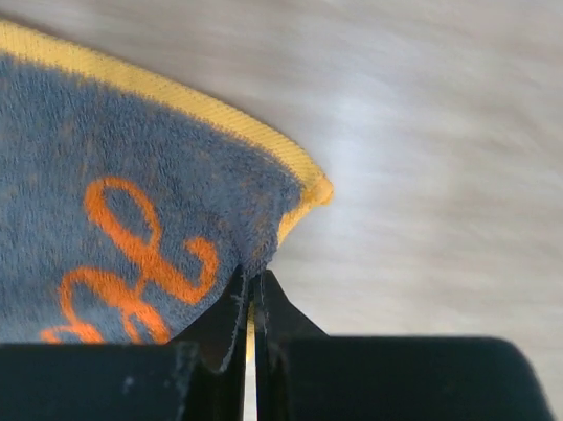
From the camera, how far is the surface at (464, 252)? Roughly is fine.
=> About 17 centimeters
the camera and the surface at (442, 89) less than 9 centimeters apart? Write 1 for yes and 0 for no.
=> 0
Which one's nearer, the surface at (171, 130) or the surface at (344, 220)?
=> The surface at (171, 130)
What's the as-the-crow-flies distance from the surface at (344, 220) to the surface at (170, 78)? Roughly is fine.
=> About 8 centimeters
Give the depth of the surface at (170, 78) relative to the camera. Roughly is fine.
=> About 12 centimeters
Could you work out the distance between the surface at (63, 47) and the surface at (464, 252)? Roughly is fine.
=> About 16 centimeters
